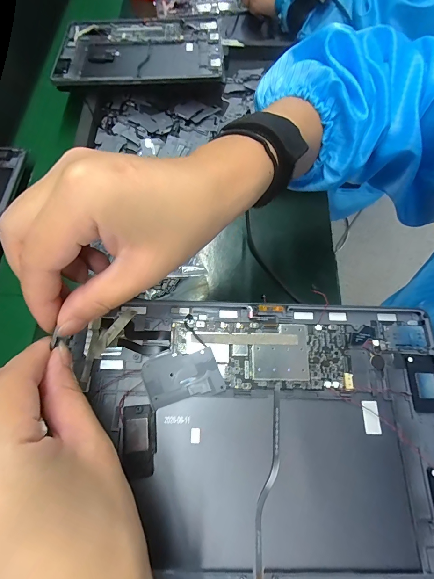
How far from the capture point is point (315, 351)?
0.203 meters

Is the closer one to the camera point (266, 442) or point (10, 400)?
point (10, 400)

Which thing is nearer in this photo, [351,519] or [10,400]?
[10,400]

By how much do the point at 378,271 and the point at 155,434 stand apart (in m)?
1.278

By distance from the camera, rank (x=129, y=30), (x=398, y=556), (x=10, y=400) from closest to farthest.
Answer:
(x=10, y=400), (x=398, y=556), (x=129, y=30)

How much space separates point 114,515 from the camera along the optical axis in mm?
112

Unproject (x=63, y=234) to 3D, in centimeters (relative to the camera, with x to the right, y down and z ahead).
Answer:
(-6.4, -2.3, 12.2)

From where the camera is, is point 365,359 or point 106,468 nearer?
point 106,468

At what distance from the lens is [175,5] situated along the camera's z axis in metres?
0.595

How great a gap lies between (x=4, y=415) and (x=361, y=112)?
265 mm

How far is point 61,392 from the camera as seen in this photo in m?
0.136

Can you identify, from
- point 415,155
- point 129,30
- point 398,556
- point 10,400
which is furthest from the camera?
point 129,30

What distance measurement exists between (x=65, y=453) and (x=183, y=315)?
0.371 ft

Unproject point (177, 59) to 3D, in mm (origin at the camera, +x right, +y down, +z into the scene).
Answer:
(-62, -359, 456)

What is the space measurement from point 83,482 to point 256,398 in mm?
115

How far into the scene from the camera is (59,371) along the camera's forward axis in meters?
0.143

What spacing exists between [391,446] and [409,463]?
0.045 ft

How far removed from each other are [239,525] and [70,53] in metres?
0.639

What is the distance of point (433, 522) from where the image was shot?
0.171 m

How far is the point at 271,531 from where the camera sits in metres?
0.170

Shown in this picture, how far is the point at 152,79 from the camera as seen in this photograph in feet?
1.401

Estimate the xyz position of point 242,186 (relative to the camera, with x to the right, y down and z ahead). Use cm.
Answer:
(1.5, -5.9, 16.6)

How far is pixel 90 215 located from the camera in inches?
4.82
